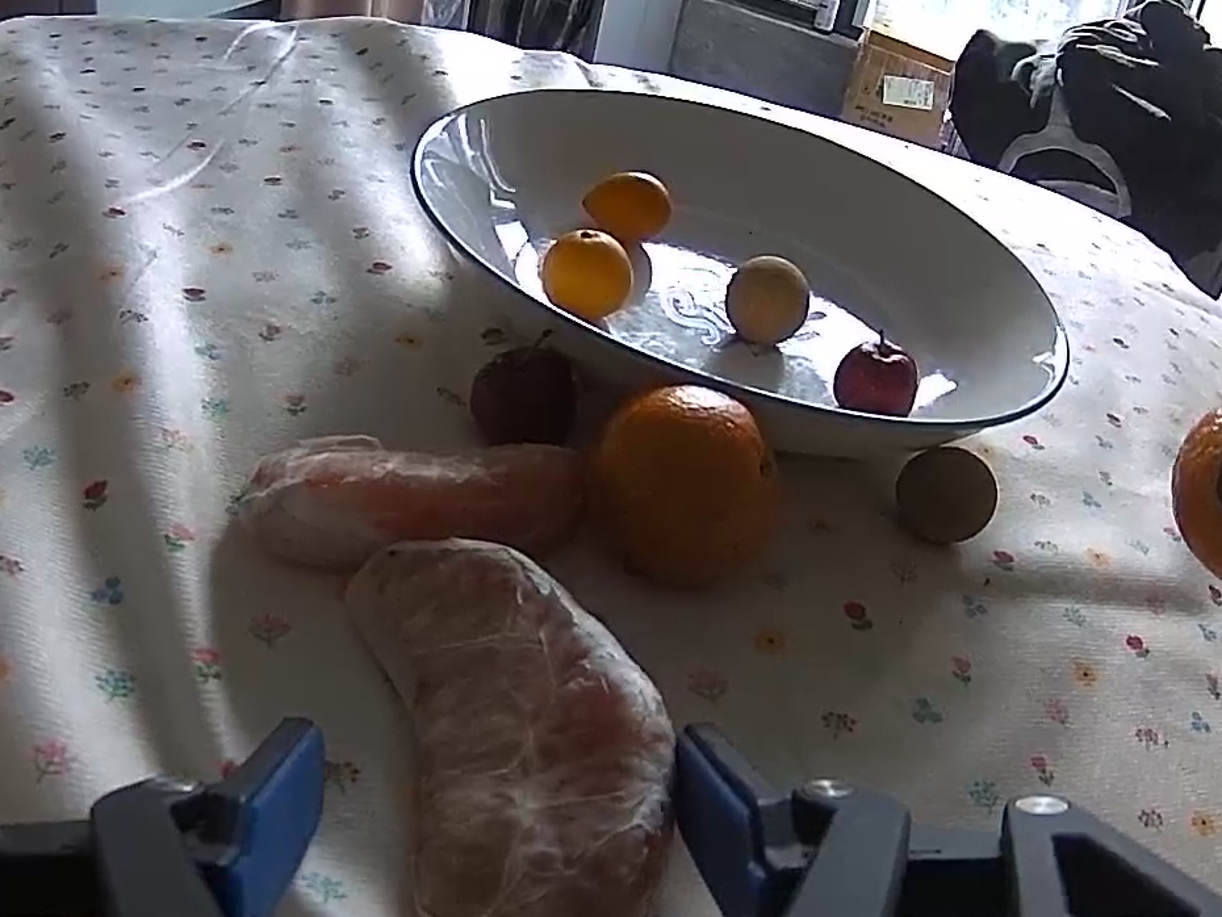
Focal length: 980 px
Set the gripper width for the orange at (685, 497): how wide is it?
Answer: The orange at (685, 497): about 3.7cm.
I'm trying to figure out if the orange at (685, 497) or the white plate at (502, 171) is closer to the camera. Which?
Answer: Going with the orange.
